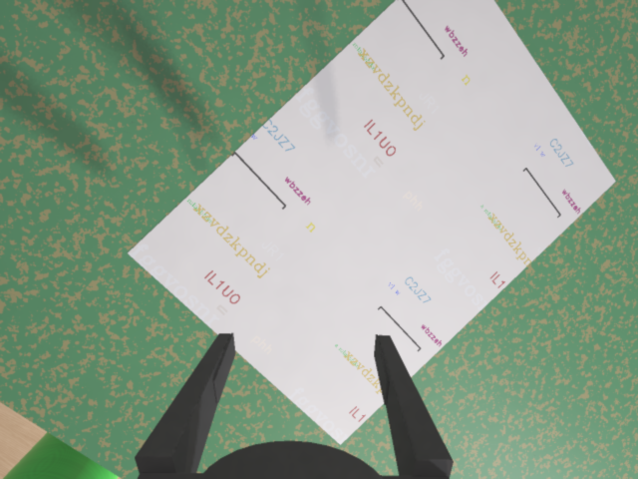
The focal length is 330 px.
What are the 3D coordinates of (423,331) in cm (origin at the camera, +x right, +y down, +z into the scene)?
(8.0, 7.1, 24.9)

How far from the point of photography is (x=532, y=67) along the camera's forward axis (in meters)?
0.234

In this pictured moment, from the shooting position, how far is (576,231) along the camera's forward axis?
0.256 m

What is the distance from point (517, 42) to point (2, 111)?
336 mm

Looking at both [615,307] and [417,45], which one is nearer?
[417,45]

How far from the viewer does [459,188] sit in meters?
0.238

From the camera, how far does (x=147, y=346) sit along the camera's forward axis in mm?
223

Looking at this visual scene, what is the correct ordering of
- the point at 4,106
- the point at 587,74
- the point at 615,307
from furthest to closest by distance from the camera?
the point at 615,307 → the point at 587,74 → the point at 4,106

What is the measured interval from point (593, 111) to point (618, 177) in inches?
2.21

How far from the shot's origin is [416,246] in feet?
0.786

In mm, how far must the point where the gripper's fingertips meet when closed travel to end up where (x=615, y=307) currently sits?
273

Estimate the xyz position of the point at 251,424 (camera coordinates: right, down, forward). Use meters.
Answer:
(-0.050, 0.136, 0.241)

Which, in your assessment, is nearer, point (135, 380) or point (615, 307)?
point (135, 380)

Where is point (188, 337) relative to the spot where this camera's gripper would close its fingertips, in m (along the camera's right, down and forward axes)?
(-0.083, 0.013, 0.054)

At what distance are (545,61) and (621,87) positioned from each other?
0.219 ft

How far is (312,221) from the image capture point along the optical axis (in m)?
0.227

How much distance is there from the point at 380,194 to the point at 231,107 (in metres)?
0.115

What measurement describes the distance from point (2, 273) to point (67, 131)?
99mm

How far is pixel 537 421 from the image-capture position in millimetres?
275

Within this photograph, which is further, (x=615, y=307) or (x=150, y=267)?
(x=615, y=307)

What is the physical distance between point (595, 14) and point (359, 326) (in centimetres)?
28.3

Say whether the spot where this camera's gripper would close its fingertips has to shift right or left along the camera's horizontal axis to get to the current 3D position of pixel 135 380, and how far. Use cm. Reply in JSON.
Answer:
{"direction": "left", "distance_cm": 11.9}

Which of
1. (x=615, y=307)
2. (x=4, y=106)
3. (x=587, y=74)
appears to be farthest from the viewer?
(x=615, y=307)

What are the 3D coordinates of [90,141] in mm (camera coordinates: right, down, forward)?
(-141, -61, 201)

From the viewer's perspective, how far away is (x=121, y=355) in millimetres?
221

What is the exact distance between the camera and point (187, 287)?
22.1 centimetres
